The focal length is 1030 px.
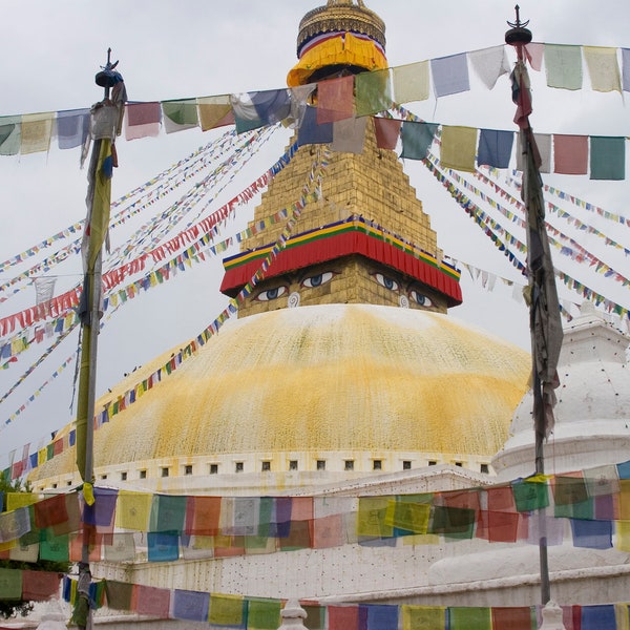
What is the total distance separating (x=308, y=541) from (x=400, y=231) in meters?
19.0

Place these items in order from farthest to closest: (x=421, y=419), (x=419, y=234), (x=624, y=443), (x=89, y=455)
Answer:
(x=419, y=234), (x=421, y=419), (x=624, y=443), (x=89, y=455)

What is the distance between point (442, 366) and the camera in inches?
774

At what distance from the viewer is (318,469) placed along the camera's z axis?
17375 mm

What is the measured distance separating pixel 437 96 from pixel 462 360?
11.4 m

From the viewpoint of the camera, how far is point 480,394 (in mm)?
18609

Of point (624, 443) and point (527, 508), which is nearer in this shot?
point (527, 508)

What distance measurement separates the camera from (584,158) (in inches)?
360

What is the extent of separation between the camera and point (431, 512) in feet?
28.0

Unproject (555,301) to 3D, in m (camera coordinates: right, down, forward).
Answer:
(2.04, -0.11, 8.74)

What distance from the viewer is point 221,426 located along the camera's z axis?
59.9ft

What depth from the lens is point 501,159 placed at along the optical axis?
30.4ft

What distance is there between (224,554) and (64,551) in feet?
4.42

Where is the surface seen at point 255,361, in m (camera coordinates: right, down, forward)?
(-1.15, 0.90, 20.00)

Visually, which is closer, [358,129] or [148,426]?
[358,129]

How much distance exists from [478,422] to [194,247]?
23.6 feet

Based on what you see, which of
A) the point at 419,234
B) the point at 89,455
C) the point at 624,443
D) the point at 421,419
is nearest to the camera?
the point at 89,455

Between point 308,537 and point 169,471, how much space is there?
983 centimetres

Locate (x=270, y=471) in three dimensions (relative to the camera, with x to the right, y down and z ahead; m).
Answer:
(-0.75, 2.65, 17.45)

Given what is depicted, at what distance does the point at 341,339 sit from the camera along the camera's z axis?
20.3 meters

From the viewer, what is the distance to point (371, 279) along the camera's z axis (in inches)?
1002

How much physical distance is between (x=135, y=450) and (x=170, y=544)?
33.8 ft

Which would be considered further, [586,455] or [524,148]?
[586,455]
